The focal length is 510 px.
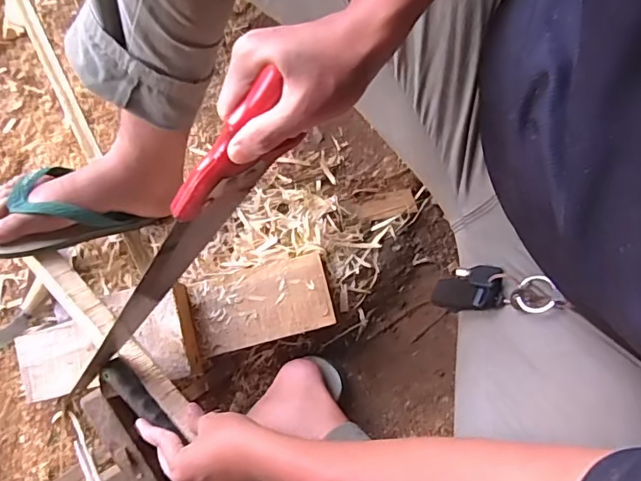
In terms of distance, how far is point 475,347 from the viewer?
44.6 cm

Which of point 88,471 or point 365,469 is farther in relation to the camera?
point 88,471

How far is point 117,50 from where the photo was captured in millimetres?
513

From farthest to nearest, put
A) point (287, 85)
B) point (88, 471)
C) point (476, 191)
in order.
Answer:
point (88, 471)
point (476, 191)
point (287, 85)

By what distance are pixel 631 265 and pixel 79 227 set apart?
571mm

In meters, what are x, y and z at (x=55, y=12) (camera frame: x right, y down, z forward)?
(-0.405, -0.348, 0.776)

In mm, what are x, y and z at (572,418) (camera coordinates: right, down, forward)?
(184, 130, 371)

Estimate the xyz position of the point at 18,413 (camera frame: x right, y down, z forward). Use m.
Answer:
(-0.409, 0.234, 0.689)

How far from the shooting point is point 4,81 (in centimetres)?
74.6

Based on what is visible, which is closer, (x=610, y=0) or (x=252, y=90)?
(x=610, y=0)

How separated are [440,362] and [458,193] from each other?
32.0 cm

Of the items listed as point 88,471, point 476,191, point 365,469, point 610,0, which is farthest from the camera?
point 88,471

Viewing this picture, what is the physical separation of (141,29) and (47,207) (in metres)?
0.232

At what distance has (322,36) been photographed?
1.080 ft

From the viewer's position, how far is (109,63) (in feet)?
1.727

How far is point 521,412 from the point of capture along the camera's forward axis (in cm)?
39.6

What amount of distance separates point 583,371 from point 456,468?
12.0 centimetres

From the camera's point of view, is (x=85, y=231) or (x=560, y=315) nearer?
(x=560, y=315)

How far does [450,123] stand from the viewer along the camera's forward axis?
0.450 m

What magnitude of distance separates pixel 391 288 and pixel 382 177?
160 millimetres

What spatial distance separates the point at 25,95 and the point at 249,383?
20.89 inches

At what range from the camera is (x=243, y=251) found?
694 millimetres

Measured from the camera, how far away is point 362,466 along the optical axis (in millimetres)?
401
